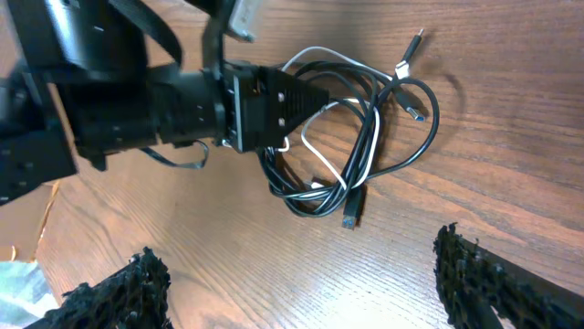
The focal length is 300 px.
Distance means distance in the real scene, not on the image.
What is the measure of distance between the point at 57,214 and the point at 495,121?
0.951 metres

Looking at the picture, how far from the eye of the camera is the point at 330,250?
0.959 feet

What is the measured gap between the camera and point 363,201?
283 mm

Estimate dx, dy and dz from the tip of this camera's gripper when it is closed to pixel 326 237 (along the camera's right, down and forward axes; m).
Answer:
(0.038, 0.040, 0.204)

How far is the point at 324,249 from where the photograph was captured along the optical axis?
297mm

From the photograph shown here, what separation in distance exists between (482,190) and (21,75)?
12.58 inches

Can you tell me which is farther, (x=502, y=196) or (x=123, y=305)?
(x=502, y=196)

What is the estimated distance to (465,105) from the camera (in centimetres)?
24.7

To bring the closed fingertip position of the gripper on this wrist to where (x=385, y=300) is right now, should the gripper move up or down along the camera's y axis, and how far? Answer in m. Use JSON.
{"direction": "down", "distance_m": 0.083}

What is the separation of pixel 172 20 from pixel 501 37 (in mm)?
583

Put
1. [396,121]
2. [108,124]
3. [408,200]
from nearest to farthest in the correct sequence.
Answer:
1. [108,124]
2. [408,200]
3. [396,121]

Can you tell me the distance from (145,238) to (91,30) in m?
0.404

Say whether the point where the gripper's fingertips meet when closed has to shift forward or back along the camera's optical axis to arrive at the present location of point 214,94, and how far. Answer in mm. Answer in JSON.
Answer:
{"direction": "forward", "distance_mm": 133}

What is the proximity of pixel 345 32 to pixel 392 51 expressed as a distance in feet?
0.223

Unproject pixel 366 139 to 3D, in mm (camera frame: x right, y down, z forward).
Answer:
(72, -22, 275)

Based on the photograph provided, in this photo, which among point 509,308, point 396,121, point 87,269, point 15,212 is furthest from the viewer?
point 15,212

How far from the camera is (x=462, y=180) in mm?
237

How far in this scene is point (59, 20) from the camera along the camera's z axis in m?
0.162

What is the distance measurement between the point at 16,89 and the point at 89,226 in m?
0.559

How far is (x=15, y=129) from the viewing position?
169 mm

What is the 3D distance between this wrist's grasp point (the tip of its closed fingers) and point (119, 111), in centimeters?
17.2

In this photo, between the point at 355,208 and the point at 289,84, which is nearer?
the point at 289,84

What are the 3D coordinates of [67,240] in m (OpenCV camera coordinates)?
(-0.521, 0.182, 0.688)

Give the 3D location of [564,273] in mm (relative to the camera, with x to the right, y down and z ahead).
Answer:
(179, 72, 192)

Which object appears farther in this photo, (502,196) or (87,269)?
(87,269)

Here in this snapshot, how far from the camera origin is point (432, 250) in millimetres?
239

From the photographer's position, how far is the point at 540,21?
22.9 centimetres
